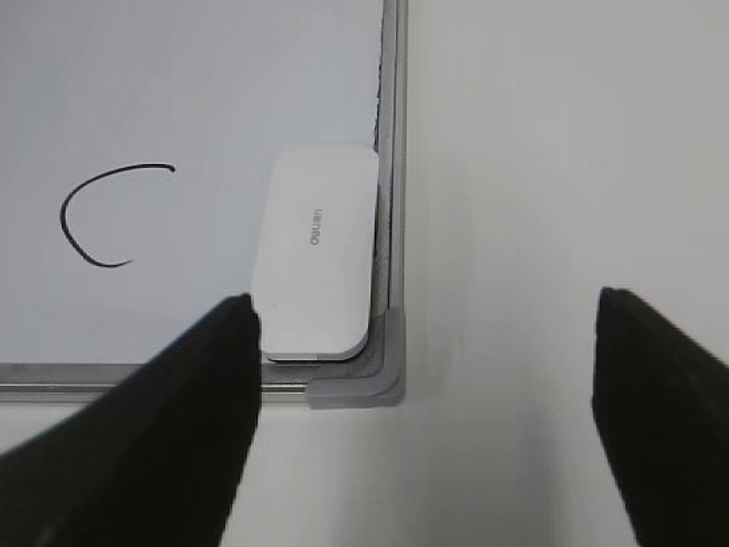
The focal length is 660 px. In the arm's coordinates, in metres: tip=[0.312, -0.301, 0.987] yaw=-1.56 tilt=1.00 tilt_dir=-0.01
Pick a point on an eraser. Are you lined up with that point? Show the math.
Eraser: at (320, 254)
Where the gripper would land if lowered straight down: (402, 515)
Gap right in the image ≈ -0.044 m
Gap up in the image ≈ 0.118 m
Image right, in the arm's axes = (cos(yaw), sin(yaw)) = (cos(-1.56), sin(-1.56)) = (0.011, -1.000)
Image up, in the arm's axes = (-sin(yaw), cos(yaw)) = (1.000, 0.011)
Move = gap right · image right + gap up · image up = -0.044 · (0.011, -1.000) + 0.118 · (1.000, 0.011) = (0.118, 0.045) m
Target = tip + move = (0.312, -0.301) + (0.118, 0.045) = (0.430, -0.256) m
Distance to move = √(0.118² + 0.045²) = 0.126 m
Lined up (within 0.02 m)? 0.126 ≥ 0.02, so no
